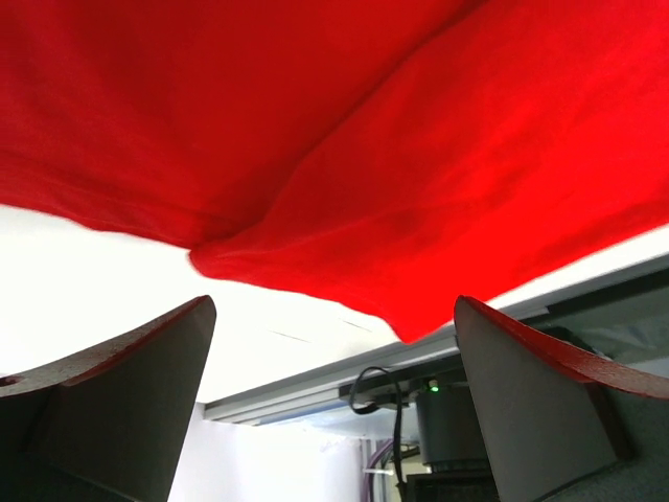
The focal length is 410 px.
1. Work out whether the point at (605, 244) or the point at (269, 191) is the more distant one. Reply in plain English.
The point at (605, 244) is deeper.
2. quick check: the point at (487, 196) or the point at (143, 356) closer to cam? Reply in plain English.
The point at (143, 356) is closest.
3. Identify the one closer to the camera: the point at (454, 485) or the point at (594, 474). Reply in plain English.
The point at (594, 474) is nearer.
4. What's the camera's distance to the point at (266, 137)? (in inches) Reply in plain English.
4.5 inches, roughly.
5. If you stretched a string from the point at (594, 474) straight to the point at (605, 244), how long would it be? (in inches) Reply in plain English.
Estimated: 4.4 inches.
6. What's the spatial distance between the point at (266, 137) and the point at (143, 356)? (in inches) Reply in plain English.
That's roughly 2.6 inches.
